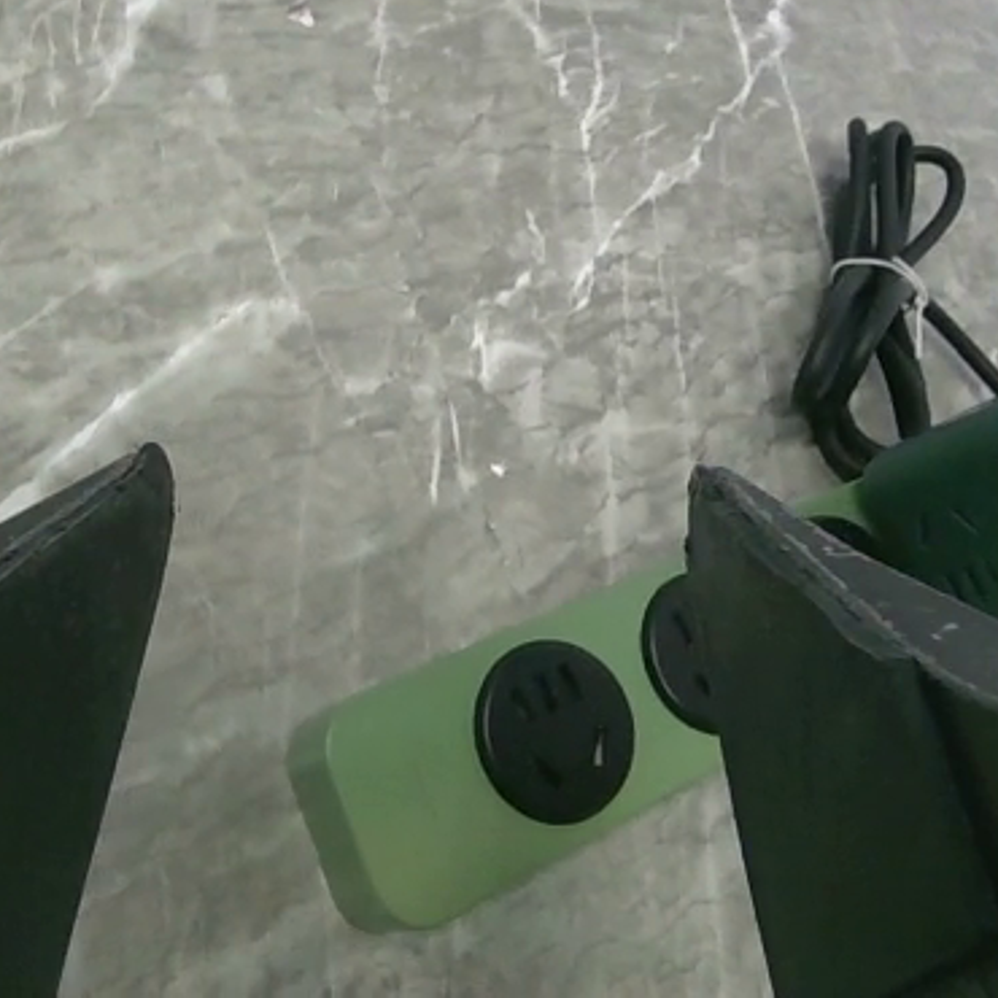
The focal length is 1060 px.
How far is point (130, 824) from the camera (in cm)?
20.7
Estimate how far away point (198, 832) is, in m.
0.212
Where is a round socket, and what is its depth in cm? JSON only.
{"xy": [554, 716], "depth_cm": 22.0}
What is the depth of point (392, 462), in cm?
27.2
